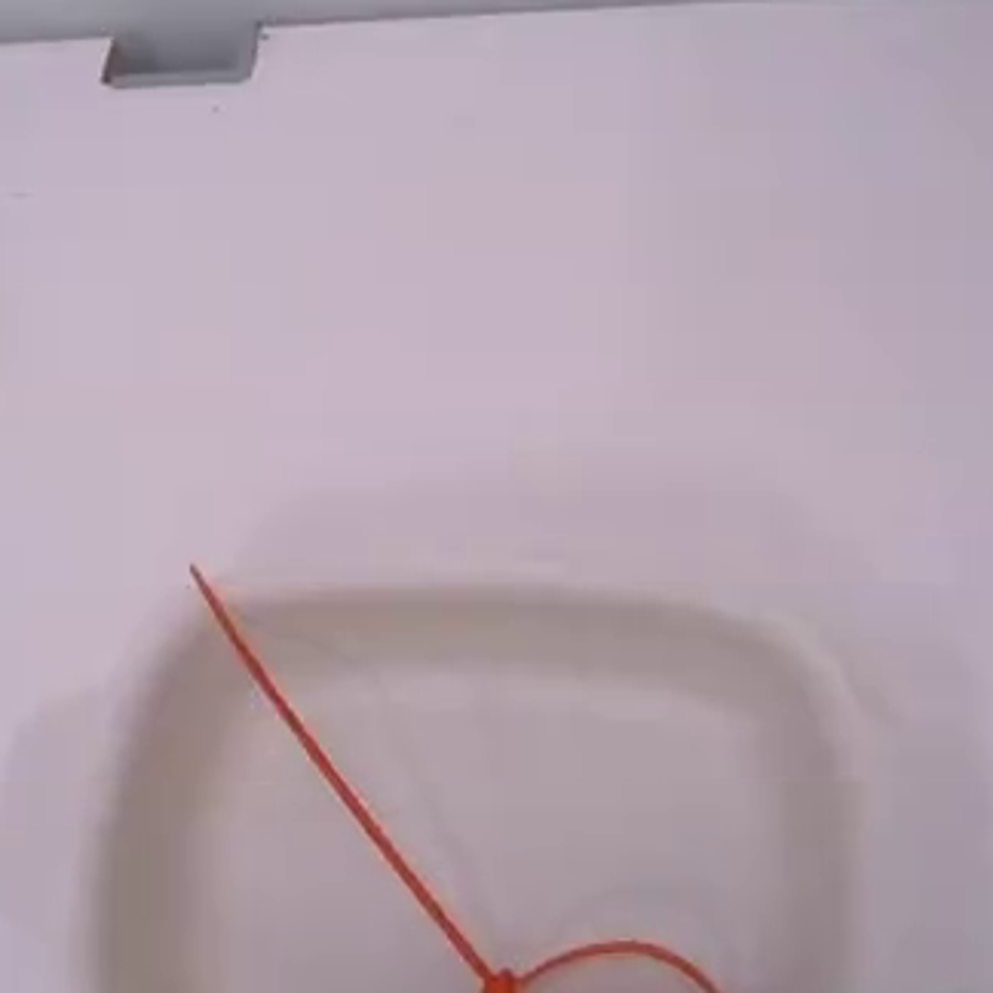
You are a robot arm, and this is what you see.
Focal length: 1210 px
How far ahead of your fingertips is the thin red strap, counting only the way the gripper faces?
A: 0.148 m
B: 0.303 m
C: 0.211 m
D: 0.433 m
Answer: A
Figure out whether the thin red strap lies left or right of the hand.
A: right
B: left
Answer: A
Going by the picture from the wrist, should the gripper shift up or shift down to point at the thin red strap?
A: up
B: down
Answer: B
